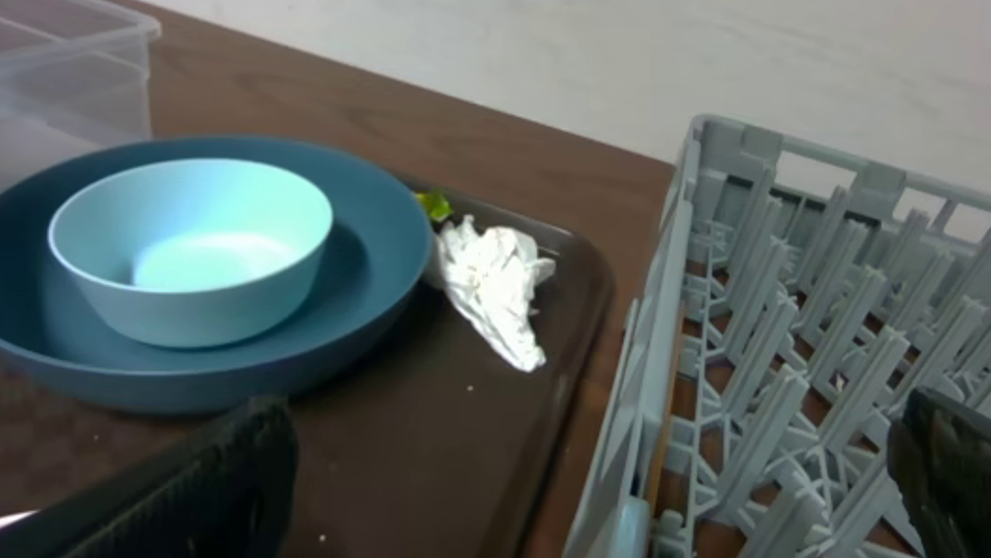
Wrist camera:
Q: Please find the distance between the pale mint bowl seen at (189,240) and the gripper's fingertips. Report lengths in inches.
A: 13.1 in.
